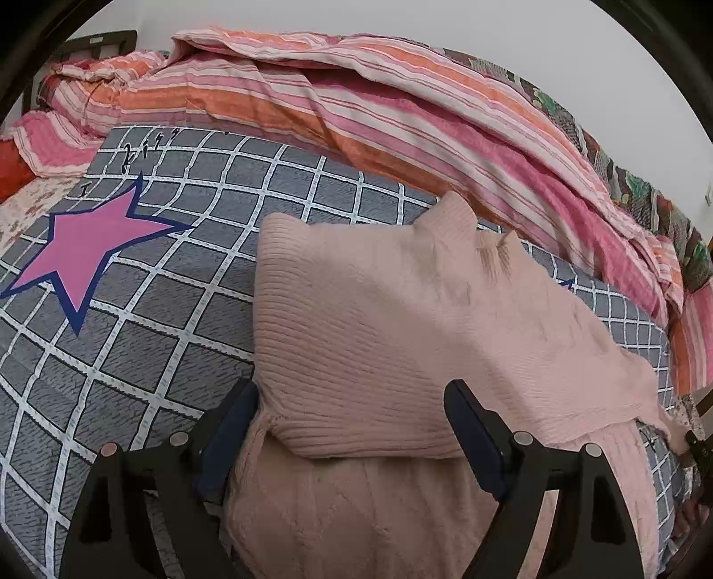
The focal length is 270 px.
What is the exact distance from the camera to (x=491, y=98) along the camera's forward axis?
0.22m

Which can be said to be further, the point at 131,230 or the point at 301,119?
the point at 301,119

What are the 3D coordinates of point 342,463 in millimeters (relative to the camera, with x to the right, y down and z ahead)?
(-4, 57, 90)

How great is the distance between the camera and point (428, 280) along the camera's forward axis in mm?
192

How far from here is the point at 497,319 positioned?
0.618 ft

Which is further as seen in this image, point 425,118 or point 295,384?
point 425,118

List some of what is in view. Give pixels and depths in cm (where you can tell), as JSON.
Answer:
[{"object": "pink star", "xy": [85, 250]}, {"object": "grey checked blanket", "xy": [170, 321], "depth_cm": 12.2}, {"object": "sweater", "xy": [379, 321], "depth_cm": 14.4}]

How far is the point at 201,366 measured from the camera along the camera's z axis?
113 mm

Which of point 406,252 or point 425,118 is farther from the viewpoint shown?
point 425,118

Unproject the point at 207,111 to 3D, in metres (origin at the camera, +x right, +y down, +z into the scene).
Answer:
(-0.177, -0.243, 0.234)

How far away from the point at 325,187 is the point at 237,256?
0.11 meters

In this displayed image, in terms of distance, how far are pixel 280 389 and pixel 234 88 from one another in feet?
1.09

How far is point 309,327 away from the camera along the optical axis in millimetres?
122

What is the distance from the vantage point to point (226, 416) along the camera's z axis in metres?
0.08

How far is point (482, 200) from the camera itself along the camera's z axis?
0.890ft

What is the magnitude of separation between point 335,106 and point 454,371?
278 millimetres

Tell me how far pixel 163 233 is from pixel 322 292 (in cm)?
13.9

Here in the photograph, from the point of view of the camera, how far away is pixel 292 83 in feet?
0.73
